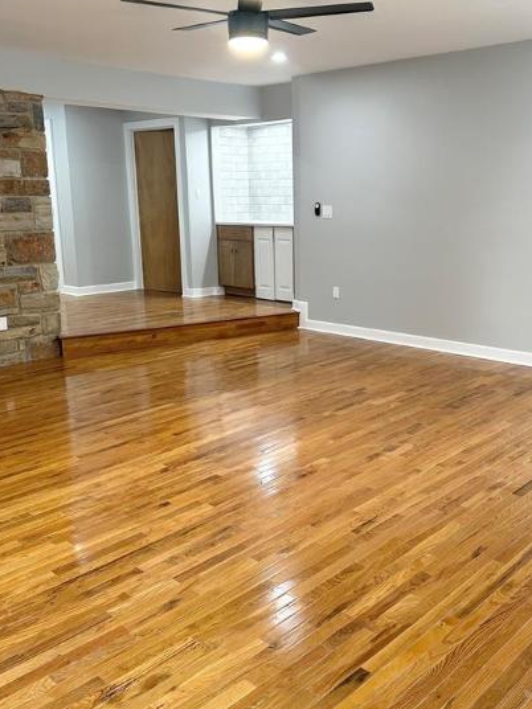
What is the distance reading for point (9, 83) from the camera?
518cm

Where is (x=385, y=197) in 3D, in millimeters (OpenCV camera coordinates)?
(1102, -1444, 5890)

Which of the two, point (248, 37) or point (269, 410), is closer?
point (248, 37)

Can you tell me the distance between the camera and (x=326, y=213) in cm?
640

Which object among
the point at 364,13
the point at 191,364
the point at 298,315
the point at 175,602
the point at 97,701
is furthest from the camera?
the point at 298,315

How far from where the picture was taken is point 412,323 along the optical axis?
5.93 meters

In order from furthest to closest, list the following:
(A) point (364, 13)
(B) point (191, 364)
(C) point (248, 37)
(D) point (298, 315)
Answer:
(D) point (298, 315), (B) point (191, 364), (A) point (364, 13), (C) point (248, 37)

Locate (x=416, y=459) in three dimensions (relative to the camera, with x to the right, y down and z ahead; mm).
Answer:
(787, 547, 3404)

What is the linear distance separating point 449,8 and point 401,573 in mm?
3365

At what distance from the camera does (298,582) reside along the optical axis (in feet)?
7.77

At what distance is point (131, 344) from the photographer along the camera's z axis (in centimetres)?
599

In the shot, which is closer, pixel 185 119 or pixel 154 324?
pixel 154 324

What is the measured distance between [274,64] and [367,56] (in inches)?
33.7

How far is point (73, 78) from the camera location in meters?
5.52

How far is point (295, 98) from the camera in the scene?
641 centimetres

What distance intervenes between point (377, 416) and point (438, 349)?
1.93 metres

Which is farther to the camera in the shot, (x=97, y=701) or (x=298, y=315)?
(x=298, y=315)

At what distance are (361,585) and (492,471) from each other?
1.22m

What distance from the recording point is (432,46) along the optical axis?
499 cm

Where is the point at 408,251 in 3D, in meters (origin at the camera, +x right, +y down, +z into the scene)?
(1.29, -0.93, 5.83)

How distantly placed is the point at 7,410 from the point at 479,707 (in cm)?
352

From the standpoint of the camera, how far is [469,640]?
6.69 ft

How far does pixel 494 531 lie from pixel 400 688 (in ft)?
3.33
